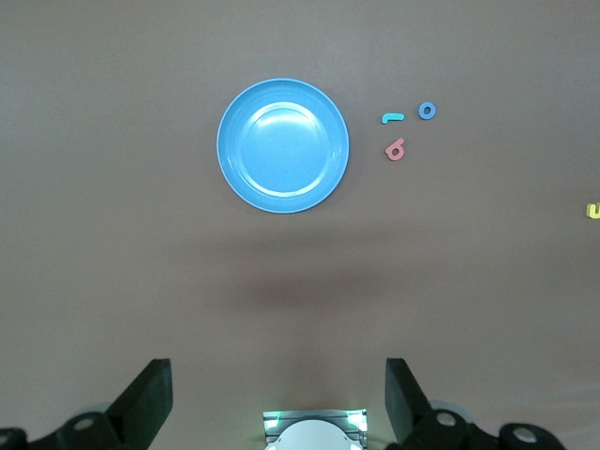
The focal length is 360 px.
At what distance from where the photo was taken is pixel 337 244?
0.600 metres

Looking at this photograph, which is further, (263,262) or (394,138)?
(263,262)

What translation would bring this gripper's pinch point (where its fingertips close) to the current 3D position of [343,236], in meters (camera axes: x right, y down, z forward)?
(0.077, -0.050, 0.433)

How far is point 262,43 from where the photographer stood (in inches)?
20.91

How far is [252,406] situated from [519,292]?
20.42 inches

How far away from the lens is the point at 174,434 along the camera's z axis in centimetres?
69.4

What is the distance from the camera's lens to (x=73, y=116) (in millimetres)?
559

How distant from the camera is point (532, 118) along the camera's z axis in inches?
21.63

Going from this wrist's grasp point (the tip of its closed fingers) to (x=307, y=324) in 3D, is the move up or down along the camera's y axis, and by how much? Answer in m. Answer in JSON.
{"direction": "down", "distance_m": 0.105}

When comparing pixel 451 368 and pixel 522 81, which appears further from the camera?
pixel 451 368

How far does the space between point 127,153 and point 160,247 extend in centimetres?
15.9

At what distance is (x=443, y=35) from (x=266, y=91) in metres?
0.271

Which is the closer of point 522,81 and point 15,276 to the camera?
point 522,81

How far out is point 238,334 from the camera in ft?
2.102

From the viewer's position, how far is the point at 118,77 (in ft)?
1.787

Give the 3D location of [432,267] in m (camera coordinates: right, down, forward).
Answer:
(0.217, 0.065, 0.607)

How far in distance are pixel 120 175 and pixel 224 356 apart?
14.06 inches

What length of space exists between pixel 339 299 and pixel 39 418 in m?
0.619

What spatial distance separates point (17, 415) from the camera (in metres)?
0.689

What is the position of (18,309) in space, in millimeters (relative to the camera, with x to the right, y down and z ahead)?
(-504, 143, 637)

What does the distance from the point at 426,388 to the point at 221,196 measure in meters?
0.501

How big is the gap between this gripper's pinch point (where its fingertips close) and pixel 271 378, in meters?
0.541

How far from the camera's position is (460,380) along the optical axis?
0.656m

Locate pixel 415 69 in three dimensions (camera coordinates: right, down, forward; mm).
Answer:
(167, -236, 536)

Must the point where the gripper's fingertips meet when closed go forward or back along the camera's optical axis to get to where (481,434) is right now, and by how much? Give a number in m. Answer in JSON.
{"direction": "back", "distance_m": 0.059}
